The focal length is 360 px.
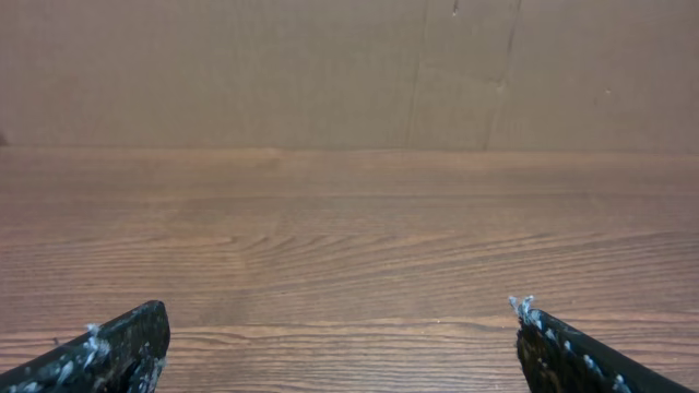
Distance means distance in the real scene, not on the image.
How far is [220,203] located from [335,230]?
0.16 meters

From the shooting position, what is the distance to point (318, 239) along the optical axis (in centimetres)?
39.7

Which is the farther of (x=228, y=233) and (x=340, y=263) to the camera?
(x=228, y=233)

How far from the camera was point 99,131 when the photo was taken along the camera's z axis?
0.58 m

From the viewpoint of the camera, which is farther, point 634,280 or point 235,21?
point 235,21

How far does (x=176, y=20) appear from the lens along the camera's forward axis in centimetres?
51.0

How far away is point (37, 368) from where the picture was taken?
59mm

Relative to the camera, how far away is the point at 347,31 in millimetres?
534

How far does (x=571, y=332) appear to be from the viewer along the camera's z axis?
78mm

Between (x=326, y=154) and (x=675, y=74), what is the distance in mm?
614

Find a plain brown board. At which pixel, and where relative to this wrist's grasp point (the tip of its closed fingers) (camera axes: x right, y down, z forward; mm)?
(274,64), offset (-117, -239, 455)

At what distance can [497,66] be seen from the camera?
0.57 metres

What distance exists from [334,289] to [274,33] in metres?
0.40

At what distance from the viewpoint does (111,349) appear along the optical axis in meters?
0.07

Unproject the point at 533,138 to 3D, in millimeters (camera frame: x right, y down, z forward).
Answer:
(331, -107, 641)

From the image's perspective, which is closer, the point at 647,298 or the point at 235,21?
the point at 647,298

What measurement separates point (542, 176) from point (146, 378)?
592mm

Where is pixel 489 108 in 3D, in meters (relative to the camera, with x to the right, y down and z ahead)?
(0.239, -0.152, 0.608)
